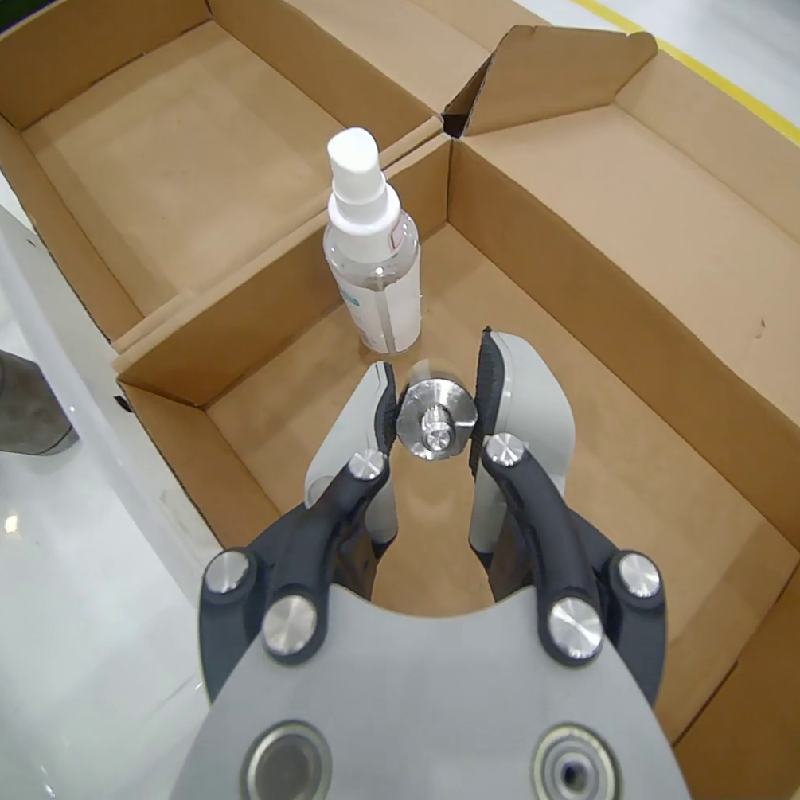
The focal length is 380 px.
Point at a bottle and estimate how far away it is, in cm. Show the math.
Position in the image: (369, 252)
Opposite edges: (326, 261), (414, 223)
Size in pixels = sqrt((414 - 326)^2 + (261 - 223)^2) = 96 px
Actual size ≈ 3.9 cm
Depth = focal length * actual size / size in pixels = 380 * 3.9 / 96 = 15.4 cm
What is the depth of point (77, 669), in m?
0.183
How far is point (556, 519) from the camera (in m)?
0.073
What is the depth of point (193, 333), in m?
0.182
